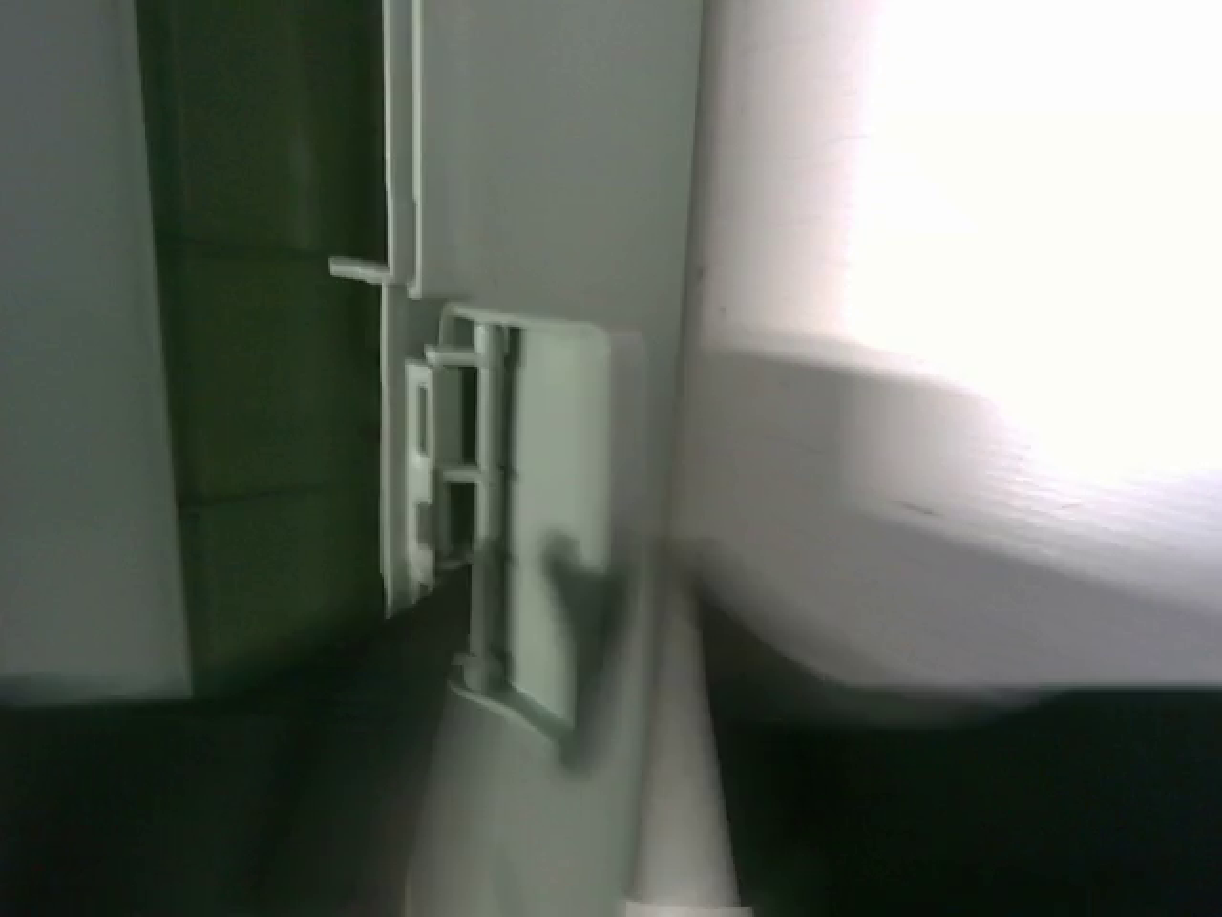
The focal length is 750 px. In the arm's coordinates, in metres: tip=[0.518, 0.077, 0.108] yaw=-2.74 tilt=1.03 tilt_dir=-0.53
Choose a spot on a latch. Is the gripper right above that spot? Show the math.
Latch: at (516, 516)
Where the gripper would land: (579, 553)
Gap right in the image ≈ -0.016 m
Gap up in the image ≈ 0.006 m
Image right, in the arm's axes = (cos(yaw), sin(yaw)) = (cos(-2.74), sin(-2.74)) = (-0.920, -0.391)
Image up, in the arm's axes = (-sin(yaw), cos(yaw)) = (0.391, -0.920)
Move = gap right * image right + gap up * image up = -0.016 * (-0.920, -0.391) + 0.006 * (0.391, -0.920) = (0.017, 0.001) m
New position = tip + move = (0.518, 0.077) + (0.017, 0.001) = (0.535, 0.078) m
Length of the move = sqrt(0.017^2 + 0.001^2) = 0.017 m
Lined up (within 0.02 m)? 0.017 < 0.02, so yes
